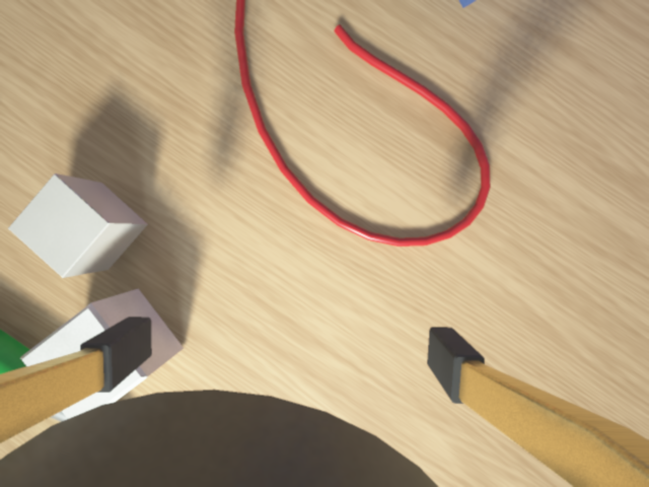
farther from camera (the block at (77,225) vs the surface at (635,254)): the surface at (635,254)
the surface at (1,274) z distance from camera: 7.2 inches
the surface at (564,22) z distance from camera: 6.7 inches
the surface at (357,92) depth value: 6.9 inches
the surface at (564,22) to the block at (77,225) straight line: 9.4 inches
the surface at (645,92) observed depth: 6.7 inches
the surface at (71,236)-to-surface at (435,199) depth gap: 1.0 inches
